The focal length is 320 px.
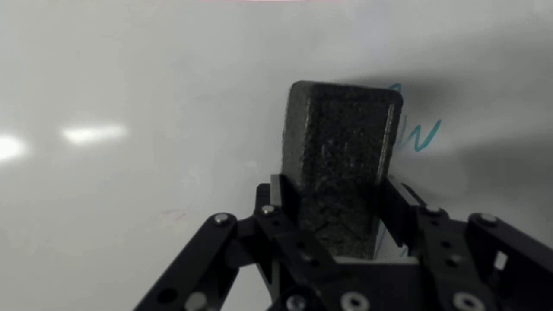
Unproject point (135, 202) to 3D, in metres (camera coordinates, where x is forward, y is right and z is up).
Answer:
(0.184, -0.083, -0.027)

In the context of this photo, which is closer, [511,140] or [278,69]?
[278,69]

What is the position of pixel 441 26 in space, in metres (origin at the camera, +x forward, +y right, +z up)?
(0.215, 0.113, 0.090)

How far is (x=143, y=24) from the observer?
0.173 m

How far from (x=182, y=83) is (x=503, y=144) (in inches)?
9.30

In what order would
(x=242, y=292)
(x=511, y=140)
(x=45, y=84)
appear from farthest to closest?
(x=511, y=140), (x=242, y=292), (x=45, y=84)

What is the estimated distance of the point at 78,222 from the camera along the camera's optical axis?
0.587 feet

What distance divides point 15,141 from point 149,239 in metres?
0.088

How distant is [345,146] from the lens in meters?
0.145

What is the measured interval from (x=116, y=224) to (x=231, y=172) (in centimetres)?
7.3

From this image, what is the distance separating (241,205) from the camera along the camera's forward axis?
19.8 cm

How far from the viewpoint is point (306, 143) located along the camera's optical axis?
0.141 meters

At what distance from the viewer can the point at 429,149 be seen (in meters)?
0.225

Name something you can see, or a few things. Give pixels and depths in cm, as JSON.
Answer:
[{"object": "black block-shaped eraser", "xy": [345, 142], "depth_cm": 14.5}]

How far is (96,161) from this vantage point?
0.176 metres

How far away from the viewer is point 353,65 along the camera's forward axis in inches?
8.06

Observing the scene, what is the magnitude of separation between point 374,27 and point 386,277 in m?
0.167

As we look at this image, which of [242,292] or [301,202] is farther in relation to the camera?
[242,292]
